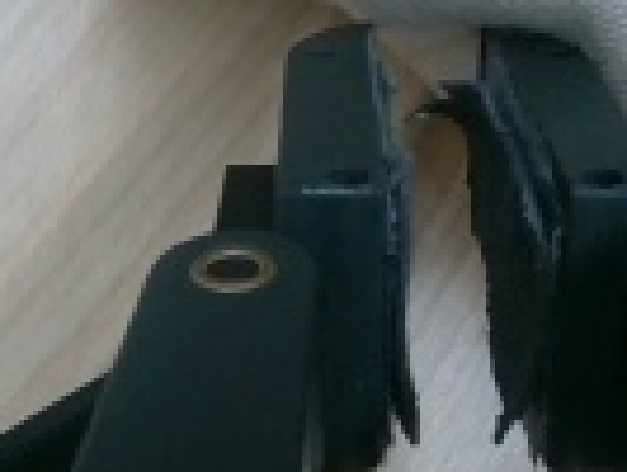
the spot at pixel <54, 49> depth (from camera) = 0.121 m
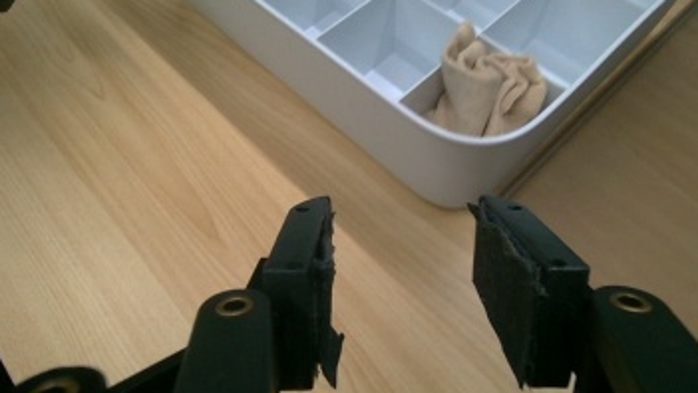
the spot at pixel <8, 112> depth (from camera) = 0.307 m
